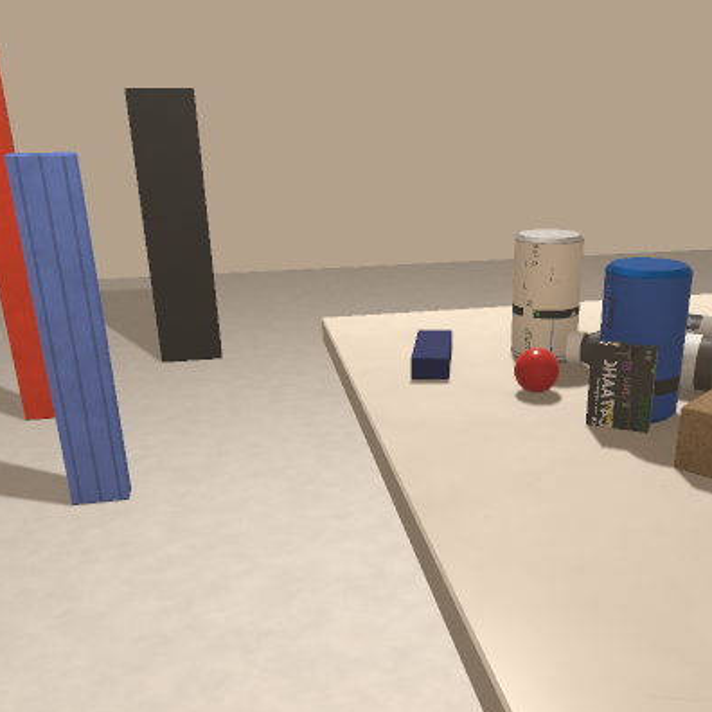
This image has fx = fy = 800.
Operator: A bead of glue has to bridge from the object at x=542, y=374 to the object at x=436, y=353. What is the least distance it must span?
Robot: ~6 cm
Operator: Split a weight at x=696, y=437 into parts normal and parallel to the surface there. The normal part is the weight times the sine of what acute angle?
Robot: ~0°
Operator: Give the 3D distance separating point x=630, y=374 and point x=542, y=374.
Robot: ~9 cm
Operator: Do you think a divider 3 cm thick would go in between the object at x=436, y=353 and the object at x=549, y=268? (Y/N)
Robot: Y
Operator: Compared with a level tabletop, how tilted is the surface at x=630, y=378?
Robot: ~90°
